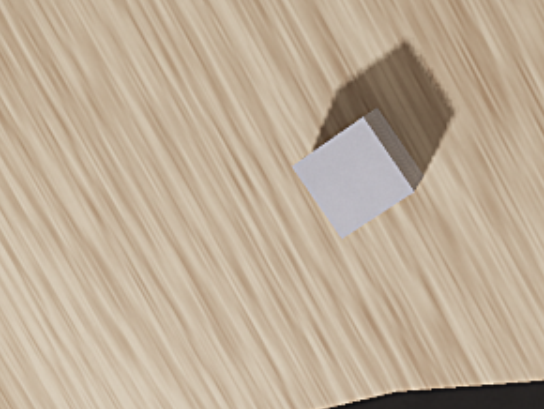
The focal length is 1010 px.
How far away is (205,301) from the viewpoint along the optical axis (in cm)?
44.0

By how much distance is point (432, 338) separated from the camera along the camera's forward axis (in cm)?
41.8

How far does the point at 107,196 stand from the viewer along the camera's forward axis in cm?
44.2

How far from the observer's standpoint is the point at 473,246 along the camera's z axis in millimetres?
405

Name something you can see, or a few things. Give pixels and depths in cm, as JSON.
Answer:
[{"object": "block", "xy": [359, 173], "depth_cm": 37.7}]

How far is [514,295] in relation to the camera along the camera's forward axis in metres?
0.405

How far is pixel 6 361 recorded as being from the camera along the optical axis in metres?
0.472

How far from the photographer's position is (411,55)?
1.301 ft

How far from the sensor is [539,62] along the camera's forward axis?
385mm
